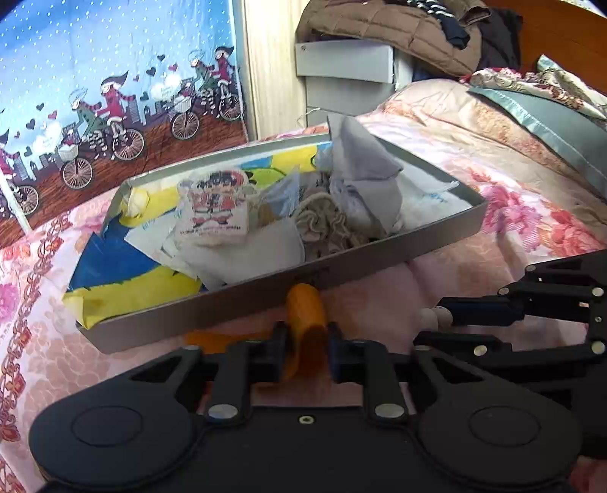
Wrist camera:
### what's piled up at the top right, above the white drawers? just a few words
a brown padded jacket and other clothes

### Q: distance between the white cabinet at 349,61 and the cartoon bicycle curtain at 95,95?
It's about 29.8 inches.

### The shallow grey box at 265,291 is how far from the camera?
Its depth is about 7.0 inches.

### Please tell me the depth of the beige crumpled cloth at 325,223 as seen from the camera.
I'd say 7.9 inches.

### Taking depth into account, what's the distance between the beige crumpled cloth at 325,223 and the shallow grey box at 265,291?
~2.6 inches

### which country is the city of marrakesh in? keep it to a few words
morocco

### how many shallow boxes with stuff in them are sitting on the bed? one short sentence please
there is one box on the bed.

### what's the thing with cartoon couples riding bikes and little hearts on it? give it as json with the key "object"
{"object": "curtain"}

